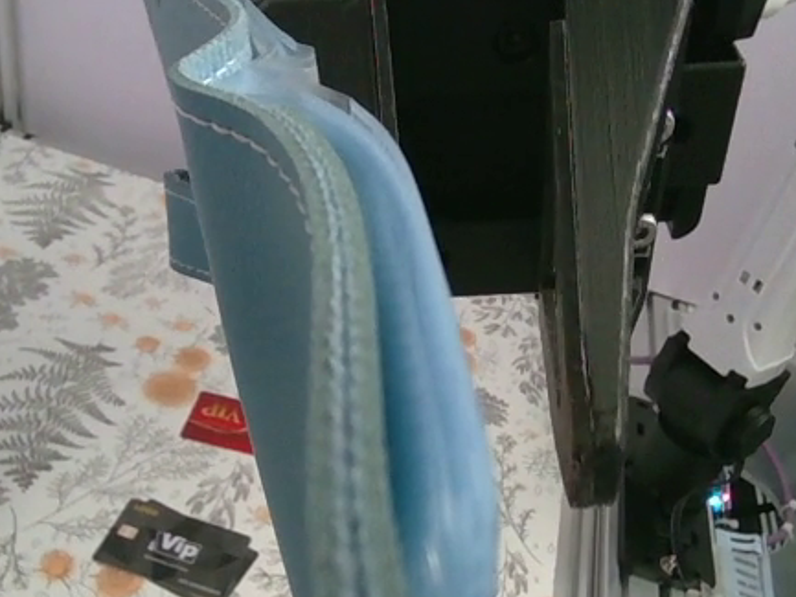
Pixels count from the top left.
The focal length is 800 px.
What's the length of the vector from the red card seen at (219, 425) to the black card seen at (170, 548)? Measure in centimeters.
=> 11.8 cm
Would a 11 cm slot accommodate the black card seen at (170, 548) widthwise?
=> Yes
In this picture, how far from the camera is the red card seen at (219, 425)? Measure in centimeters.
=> 60.3 cm
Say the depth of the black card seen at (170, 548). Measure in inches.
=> 20.0 in
